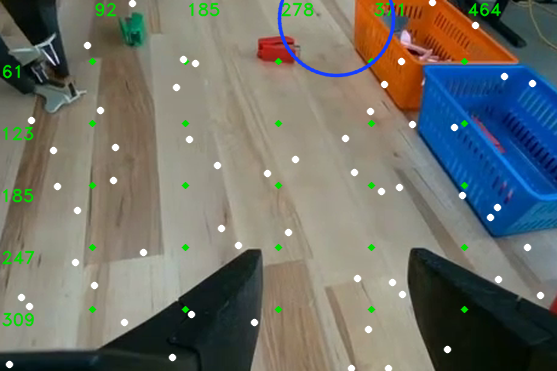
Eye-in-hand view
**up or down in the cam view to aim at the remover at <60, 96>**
Up.

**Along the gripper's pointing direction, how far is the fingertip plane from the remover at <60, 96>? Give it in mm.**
214 millimetres.

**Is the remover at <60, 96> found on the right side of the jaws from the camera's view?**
No.

